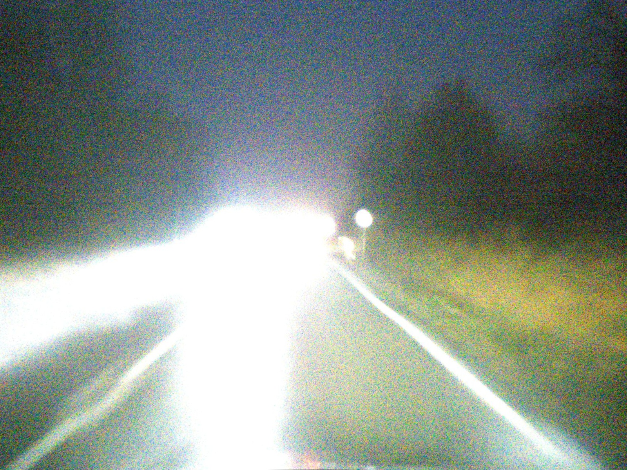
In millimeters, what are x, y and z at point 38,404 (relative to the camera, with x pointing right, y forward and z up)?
(-2435, 5625, -1433)

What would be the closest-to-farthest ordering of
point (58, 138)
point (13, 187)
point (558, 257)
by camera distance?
point (558, 257)
point (13, 187)
point (58, 138)

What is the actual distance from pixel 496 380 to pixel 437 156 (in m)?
35.8

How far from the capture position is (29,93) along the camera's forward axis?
30681mm

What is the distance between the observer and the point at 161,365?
7.43 metres

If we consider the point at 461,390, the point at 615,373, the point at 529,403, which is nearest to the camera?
the point at 529,403

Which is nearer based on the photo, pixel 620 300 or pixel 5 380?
pixel 5 380

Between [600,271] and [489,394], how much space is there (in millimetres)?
7535

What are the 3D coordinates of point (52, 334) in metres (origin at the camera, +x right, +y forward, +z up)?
(-3.85, 9.37, -1.40)

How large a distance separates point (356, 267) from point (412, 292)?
1874cm

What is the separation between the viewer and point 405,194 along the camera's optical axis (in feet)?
118

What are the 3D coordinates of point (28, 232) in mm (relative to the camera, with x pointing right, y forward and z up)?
(-11347, 25278, 81)

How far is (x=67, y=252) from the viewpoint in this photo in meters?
26.8

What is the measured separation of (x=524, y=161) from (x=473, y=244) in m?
5.34

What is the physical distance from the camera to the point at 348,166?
118ft

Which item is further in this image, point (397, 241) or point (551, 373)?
point (397, 241)

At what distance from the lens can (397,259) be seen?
35.9m

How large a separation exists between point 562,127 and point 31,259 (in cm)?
1873

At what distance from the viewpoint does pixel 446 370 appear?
736 centimetres

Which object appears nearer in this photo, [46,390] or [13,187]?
[46,390]

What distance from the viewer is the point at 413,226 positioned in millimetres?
35804

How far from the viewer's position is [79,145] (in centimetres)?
3287

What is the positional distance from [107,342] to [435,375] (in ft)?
15.1
